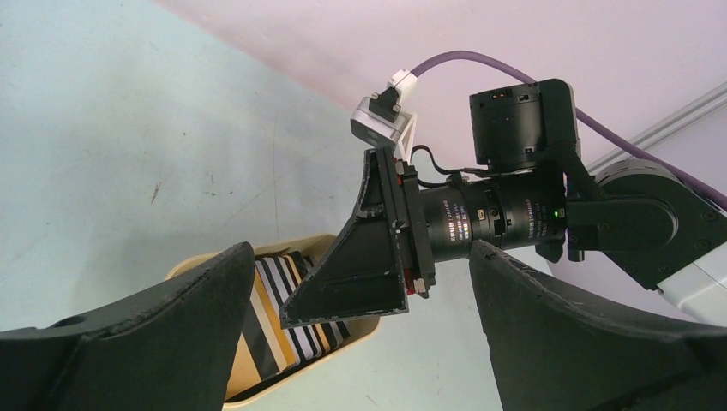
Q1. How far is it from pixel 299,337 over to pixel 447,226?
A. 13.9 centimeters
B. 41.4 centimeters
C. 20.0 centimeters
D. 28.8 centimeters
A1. A

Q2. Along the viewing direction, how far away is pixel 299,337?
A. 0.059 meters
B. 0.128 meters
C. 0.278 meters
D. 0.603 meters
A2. C

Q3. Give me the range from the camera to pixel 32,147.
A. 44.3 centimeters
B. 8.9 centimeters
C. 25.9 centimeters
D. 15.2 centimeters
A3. C

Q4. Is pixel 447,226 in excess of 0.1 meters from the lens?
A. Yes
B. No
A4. A

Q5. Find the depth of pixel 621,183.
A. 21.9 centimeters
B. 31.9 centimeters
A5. A

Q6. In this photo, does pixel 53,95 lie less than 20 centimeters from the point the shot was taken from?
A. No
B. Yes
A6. A

